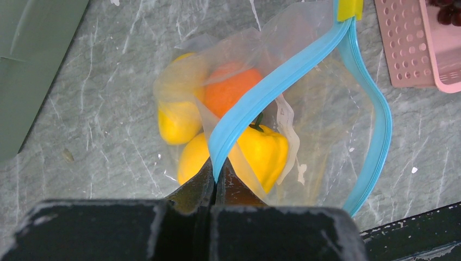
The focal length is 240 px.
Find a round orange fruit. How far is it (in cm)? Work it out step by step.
Position in the image: (230, 89)
Opposite edges: (205, 105), (241, 71)
Size in the image = √((241 - 205)² + (105 - 71)²) = 50 px
Physical size ≈ 6.0 cm
Distance from the camera = focal length · physical size / size in the image = 240 · 6.0 / 50 = 28.8 cm
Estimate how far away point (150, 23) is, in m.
0.323
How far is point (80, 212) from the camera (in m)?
0.033
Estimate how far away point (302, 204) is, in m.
0.360
